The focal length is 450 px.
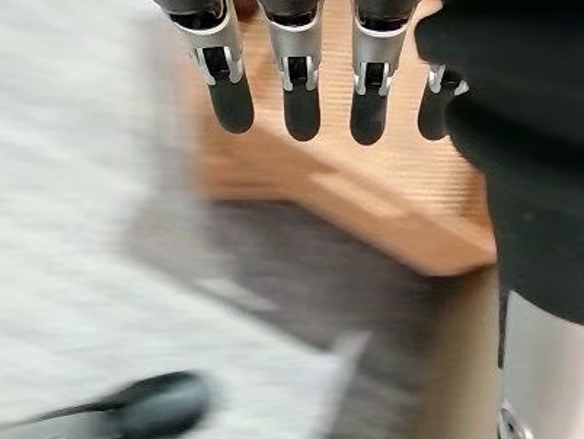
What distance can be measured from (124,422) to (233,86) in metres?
0.404

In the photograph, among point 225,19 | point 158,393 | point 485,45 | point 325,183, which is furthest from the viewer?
point 158,393

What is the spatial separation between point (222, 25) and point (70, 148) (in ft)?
1.503

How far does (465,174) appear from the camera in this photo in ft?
1.573

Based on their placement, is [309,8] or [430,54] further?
[309,8]

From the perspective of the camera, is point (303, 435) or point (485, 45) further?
point (303, 435)

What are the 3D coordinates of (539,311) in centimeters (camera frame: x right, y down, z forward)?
(3.6, 1.3, 6.3)

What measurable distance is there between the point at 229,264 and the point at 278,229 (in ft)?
0.249

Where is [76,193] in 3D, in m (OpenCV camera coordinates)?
(-0.236, -0.029, 0.515)

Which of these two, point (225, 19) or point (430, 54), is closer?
point (430, 54)

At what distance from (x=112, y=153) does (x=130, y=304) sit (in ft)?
0.569

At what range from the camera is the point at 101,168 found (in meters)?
0.529

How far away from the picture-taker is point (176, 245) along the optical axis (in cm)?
52.9

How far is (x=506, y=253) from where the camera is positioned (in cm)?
6.5

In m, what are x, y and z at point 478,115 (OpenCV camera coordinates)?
(0.026, -0.014, 0.061)

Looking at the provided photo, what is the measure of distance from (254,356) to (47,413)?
0.209 m

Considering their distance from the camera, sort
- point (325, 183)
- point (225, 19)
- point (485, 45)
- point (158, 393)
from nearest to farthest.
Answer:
point (485, 45), point (225, 19), point (325, 183), point (158, 393)

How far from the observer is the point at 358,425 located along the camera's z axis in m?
0.537

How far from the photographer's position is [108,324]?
49.2cm

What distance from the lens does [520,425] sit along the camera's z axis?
76 millimetres

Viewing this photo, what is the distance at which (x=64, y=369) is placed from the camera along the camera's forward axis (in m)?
0.471

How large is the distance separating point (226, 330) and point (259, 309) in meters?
0.045

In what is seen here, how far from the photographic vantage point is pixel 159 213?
0.533 meters
